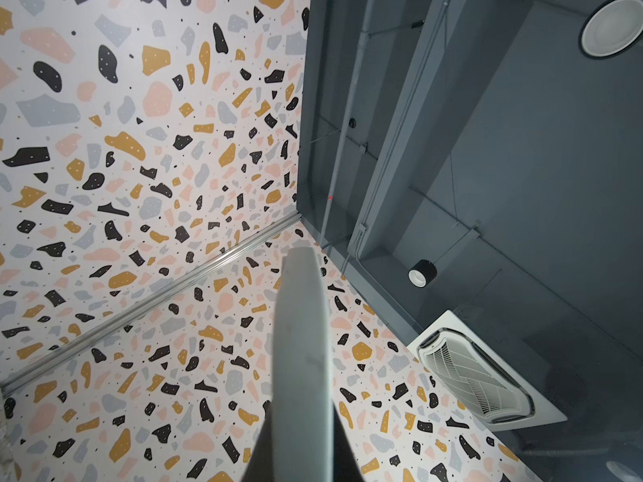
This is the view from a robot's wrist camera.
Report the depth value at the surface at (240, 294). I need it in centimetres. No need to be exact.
The surface at (240, 294) sits about 87 centimetres away.
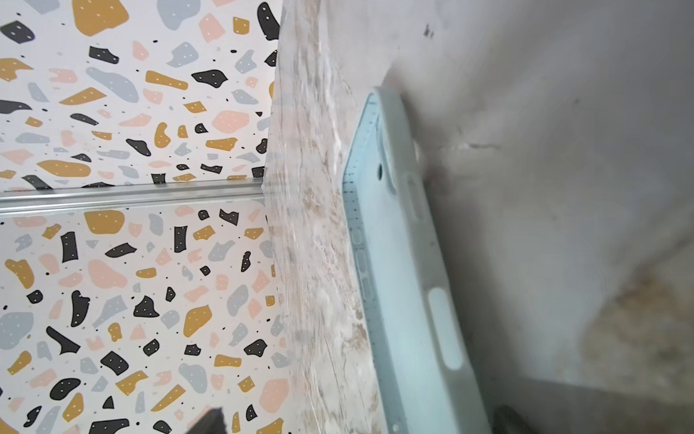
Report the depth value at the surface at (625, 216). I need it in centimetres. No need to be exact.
The surface at (625, 216) sits about 6 centimetres away.
